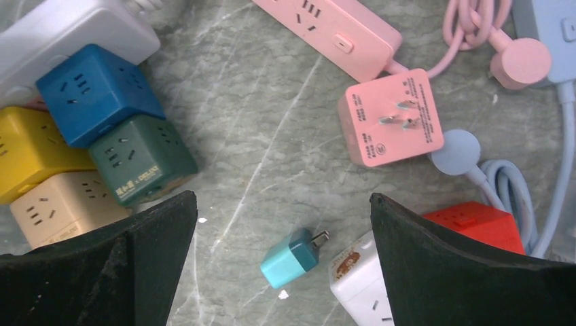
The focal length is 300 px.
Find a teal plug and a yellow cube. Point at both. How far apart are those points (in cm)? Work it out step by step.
Teal plug: pixel (293, 257), depth ≈ 23.8 cm
Yellow cube: pixel (39, 156), depth ≈ 22.7 cm
Gap in the image plane ≈ 21.4 cm
Depth gap = 23.8 - 22.7 = 1.1 cm
Total distance = √(gap in the image plane² + depth gap²) = √(21.4² + 1.1²) = 21.4 cm
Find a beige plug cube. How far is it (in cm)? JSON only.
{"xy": [68, 206], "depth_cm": 23.3}
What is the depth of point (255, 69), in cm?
27.7
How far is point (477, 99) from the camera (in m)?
0.261
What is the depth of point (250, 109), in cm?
27.9
